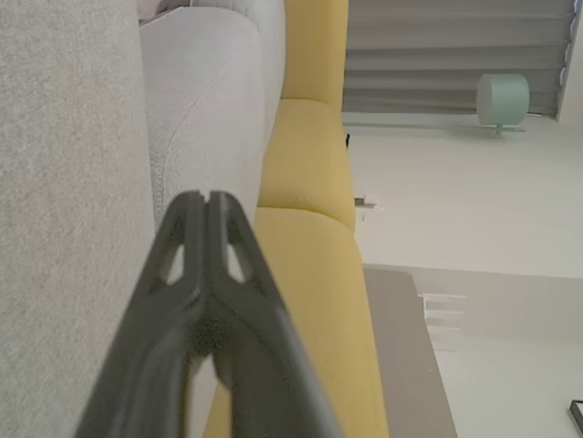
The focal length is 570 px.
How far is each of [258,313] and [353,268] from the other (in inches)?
60.07

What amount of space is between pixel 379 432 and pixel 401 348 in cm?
67.0

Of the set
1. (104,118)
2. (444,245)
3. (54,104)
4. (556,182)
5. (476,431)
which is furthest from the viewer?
(556,182)

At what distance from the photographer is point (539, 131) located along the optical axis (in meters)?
3.64

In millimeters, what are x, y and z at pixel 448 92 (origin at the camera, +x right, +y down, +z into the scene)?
(996, -819, 3796)

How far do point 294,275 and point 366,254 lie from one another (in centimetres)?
77.7

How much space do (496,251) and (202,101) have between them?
1.75m

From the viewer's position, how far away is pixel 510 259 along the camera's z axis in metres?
2.21

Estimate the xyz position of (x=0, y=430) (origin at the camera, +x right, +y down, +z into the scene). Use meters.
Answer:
(-0.101, 0.074, 0.192)

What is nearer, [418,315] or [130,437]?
[130,437]

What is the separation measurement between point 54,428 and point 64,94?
14.1 cm

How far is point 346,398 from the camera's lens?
112.5cm

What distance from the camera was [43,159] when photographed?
0.21 metres

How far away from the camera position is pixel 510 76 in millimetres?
3264

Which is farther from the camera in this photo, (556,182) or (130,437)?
(556,182)

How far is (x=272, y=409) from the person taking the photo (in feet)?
0.22

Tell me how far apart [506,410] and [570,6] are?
8.741ft

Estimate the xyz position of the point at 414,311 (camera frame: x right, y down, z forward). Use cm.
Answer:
(37.9, 28.5, 191.5)

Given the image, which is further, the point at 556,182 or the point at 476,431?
the point at 556,182

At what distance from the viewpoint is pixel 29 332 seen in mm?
208

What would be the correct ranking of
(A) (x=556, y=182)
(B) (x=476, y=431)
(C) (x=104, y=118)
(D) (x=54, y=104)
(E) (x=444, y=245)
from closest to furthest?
(D) (x=54, y=104) → (C) (x=104, y=118) → (B) (x=476, y=431) → (E) (x=444, y=245) → (A) (x=556, y=182)

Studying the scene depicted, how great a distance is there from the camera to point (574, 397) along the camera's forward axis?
2002 mm

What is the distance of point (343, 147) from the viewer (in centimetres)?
242.4
